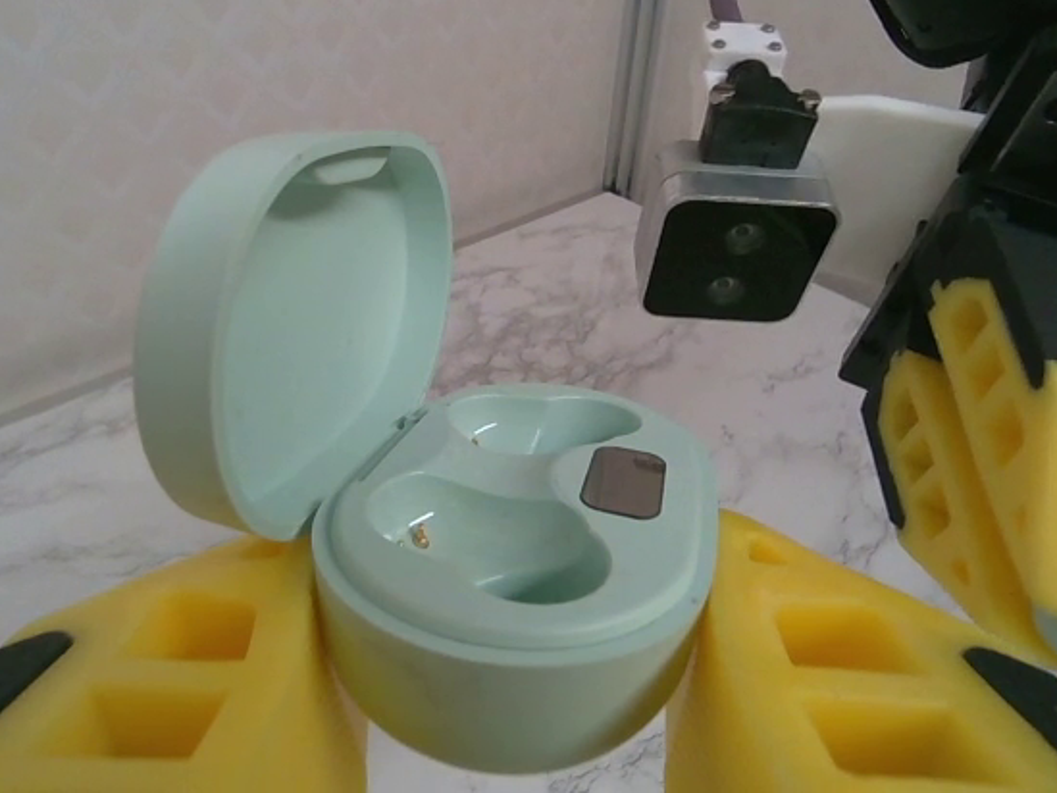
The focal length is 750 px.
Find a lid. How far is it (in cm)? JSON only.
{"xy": [301, 278], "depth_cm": 8.4}
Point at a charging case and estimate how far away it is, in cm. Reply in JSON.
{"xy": [515, 537], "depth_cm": 7.6}
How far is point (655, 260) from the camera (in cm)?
18.5
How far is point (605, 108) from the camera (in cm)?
92.5
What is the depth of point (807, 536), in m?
0.495
